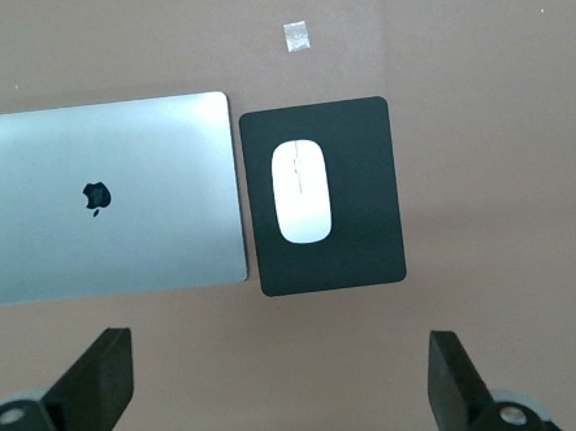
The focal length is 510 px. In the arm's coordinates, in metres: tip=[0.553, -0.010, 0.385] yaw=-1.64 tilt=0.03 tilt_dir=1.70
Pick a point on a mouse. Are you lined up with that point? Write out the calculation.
Mouse: at (299, 169)
Spot straight below the gripper: (315, 176)
Gap right in the picture ≈ -0.017 m
Gap up in the picture ≈ 0.008 m
Picture right, in the arm's axes = (cos(yaw), sin(yaw)) = (cos(-1.64), sin(-1.64)) = (-0.069, -0.998)
Picture up, in the arm's axes = (-sin(yaw), cos(yaw)) = (0.998, -0.069)
Move = gap right * picture right + gap up * picture up = -0.017 * (-0.069, -0.998) + 0.008 * (0.998, -0.069) = (0.009, 0.016) m
Goal = tip + move = (0.553, -0.010) + (0.009, 0.016) = (0.562, 0.006) m
Length of the move = sqrt(0.009^2 + 0.016^2) = 0.018 m
Lined up (within 0.02 m)? 0.018 < 0.02, so yes
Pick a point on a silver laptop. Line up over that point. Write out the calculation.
Silver laptop: at (99, 199)
Spot straight below the gripper: (315, 176)
Gap right in the picture ≈ -0.234 m
Gap up in the picture ≈ -0.021 m
Picture right, in the arm's axes = (cos(yaw), sin(yaw)) = (cos(-1.64), sin(-1.64)) = (-0.069, -0.998)
Picture up, in the arm's axes = (-sin(yaw), cos(yaw)) = (0.998, -0.069)
Move = gap right * picture right + gap up * picture up = -0.234 * (-0.069, -0.998) + (-0.021) * (0.998, -0.069) = (-0.005, 0.235) m
Goal = tip + move = (0.553, -0.010) + (-0.005, 0.235) = (0.548, 0.225) m
Length of the move = sqrt((-0.005)^2 + 0.235^2) = 0.235 m
Already lined up (within 0.02 m)? 0.235 >= 0.02, so no
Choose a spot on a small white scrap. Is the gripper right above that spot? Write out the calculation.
Small white scrap: at (297, 33)
Spot straight below the gripper: (315, 176)
Gap right in the picture ≈ -0.017 m
Gap up in the picture ≈ 0.154 m
Picture right, in the arm's axes = (cos(yaw), sin(yaw)) = (cos(-1.64), sin(-1.64)) = (-0.069, -0.998)
Picture up, in the arm's axes = (-sin(yaw), cos(yaw)) = (0.998, -0.069)
Move = gap right * picture right + gap up * picture up = -0.017 * (-0.069, -0.998) + 0.154 * (0.998, -0.069) = (0.155, 0.006) m
Goal = tip + move = (0.553, -0.010) + (0.155, 0.006) = (0.708, -0.004) m
Length of the move = sqrt(0.155^2 + 0.006^2) = 0.155 m
Lined up (within 0.02 m)? 0.155 >= 0.02, so no
